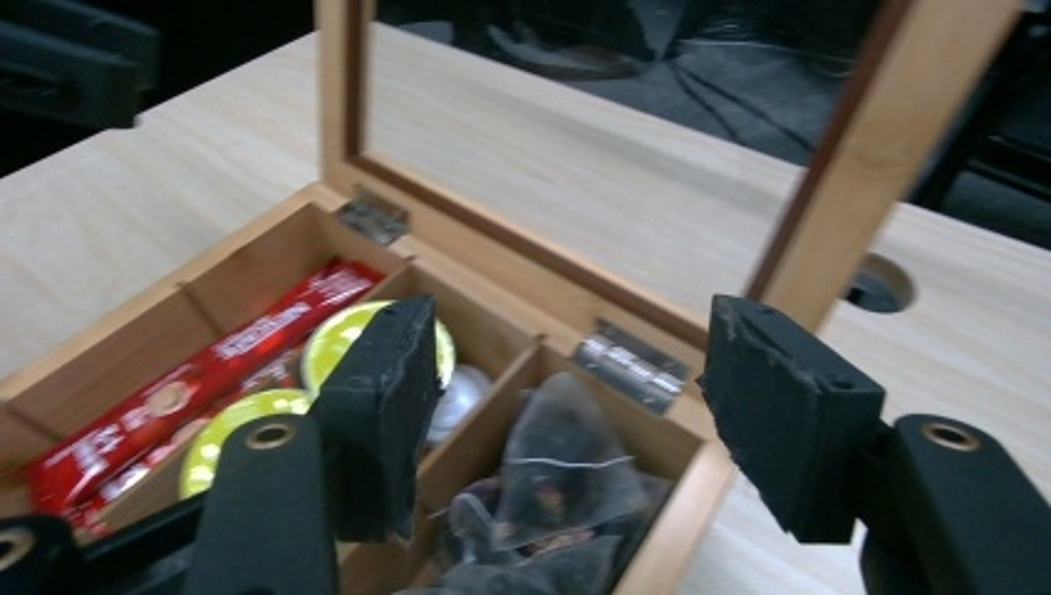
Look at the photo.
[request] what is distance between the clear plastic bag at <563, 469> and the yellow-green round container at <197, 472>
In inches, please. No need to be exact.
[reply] 5
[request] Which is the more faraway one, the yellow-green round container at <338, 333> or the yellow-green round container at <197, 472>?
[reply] yellow-green round container at <338, 333>
